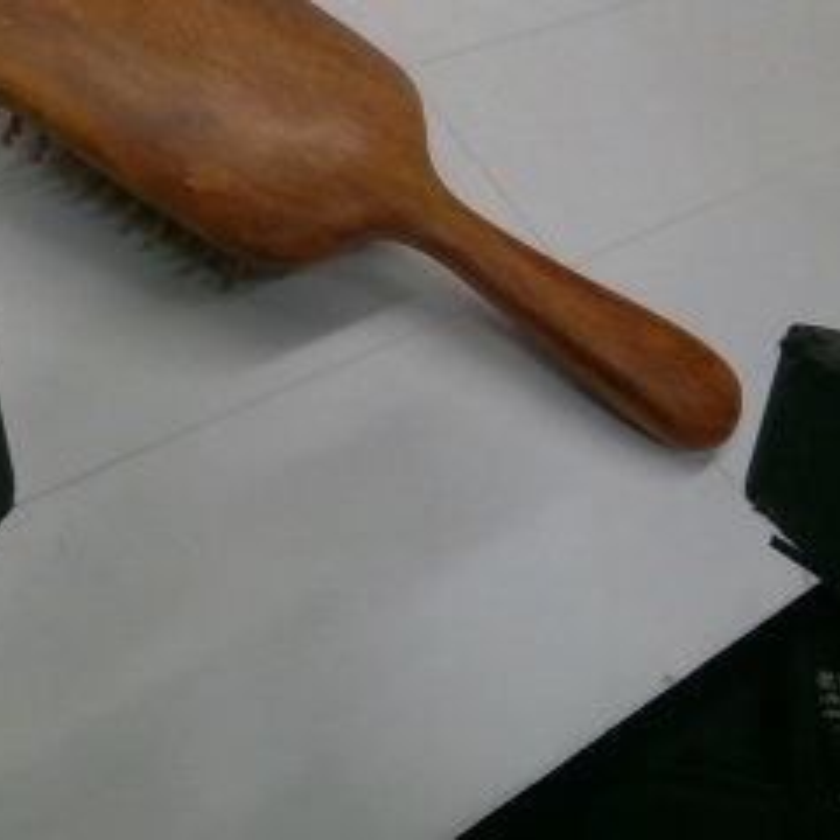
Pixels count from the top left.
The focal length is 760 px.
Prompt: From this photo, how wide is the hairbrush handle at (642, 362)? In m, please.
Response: 0.021m

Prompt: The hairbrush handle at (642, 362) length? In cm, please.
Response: 10.1cm

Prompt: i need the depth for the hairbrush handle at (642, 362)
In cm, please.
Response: 19.3cm

